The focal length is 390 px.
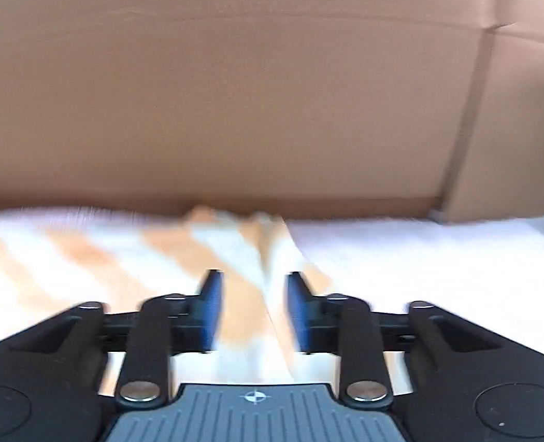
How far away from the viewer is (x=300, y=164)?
0.332 meters

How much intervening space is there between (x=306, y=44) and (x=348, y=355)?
0.237 meters

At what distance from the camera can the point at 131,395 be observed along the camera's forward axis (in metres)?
0.057

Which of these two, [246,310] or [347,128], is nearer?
[246,310]

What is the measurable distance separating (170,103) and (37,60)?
125 millimetres

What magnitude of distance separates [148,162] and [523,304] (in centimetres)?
33.0

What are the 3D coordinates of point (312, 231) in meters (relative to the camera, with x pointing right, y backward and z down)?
(0.032, -0.310, 0.008)

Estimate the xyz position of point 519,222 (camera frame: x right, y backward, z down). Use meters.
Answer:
(0.222, -0.297, 0.005)

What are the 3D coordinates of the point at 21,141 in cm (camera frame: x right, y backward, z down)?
(-24.6, -31.7, -7.4)

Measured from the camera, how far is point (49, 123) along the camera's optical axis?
0.998 ft

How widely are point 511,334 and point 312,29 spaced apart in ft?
0.821

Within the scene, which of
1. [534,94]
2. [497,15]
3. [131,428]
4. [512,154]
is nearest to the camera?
[131,428]

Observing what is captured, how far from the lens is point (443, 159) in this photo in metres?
0.322

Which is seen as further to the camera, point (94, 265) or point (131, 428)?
point (94, 265)

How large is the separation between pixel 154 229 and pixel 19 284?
13.0 cm

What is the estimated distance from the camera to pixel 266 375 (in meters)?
0.214

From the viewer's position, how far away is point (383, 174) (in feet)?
1.101

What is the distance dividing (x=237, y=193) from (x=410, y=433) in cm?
31.9

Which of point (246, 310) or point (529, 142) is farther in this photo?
point (529, 142)

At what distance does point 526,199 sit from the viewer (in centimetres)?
35.1

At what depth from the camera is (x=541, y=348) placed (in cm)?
20.2

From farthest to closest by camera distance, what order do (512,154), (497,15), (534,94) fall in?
(512,154) > (534,94) > (497,15)

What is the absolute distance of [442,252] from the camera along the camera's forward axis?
280mm
